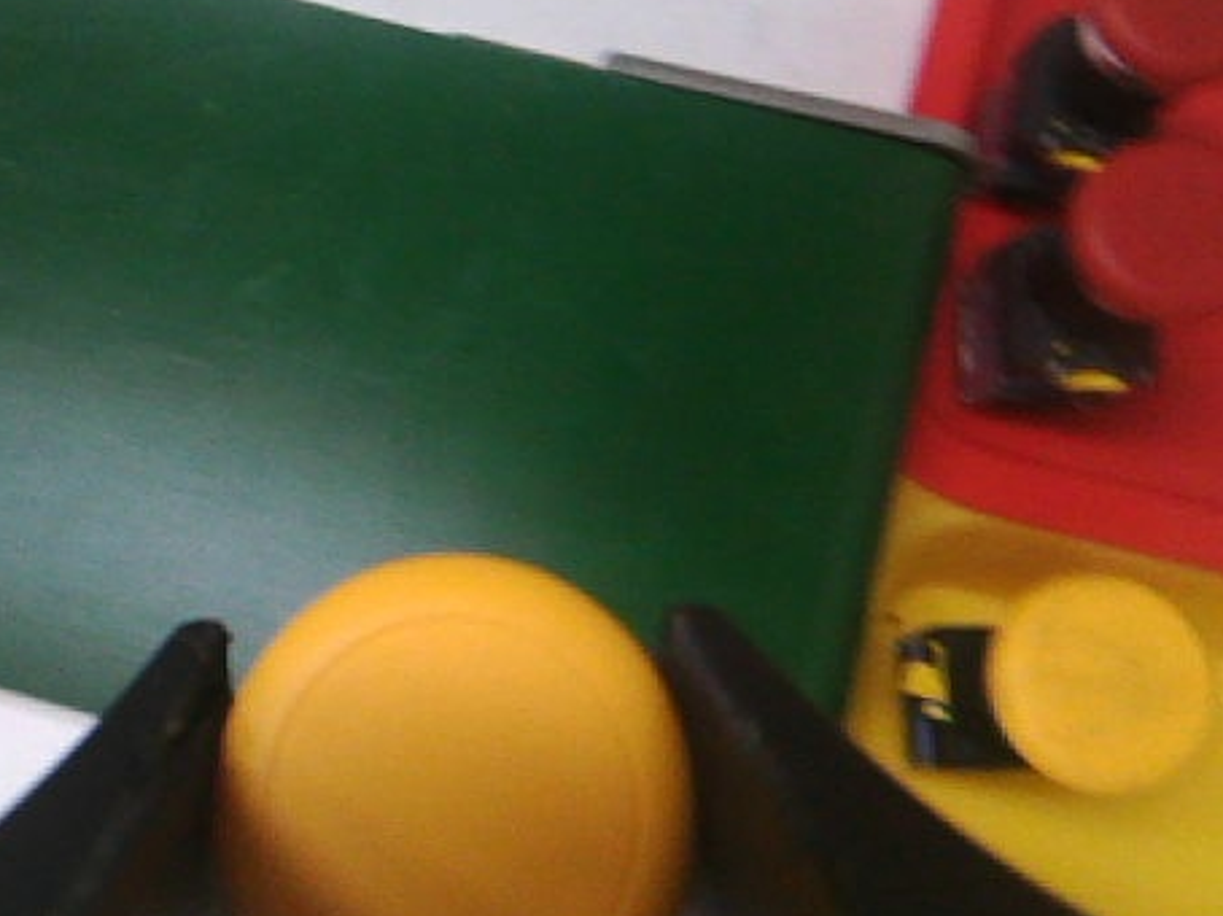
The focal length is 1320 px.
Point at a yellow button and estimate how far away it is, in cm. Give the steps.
Position in the image: (456, 793)
Opposite edges: (222, 794), (688, 794)
Apparent span = 688 - 222 = 466 px
Physical span ≈ 3.5 cm
Distance from the camera = focal length × physical span / apparent span = 1320 × 3.5 / 466 = 9.9 cm
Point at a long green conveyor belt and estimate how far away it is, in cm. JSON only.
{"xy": [60, 300], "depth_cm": 26.0}
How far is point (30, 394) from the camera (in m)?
0.254
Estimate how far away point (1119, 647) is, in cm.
22.8
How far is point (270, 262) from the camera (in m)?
0.261
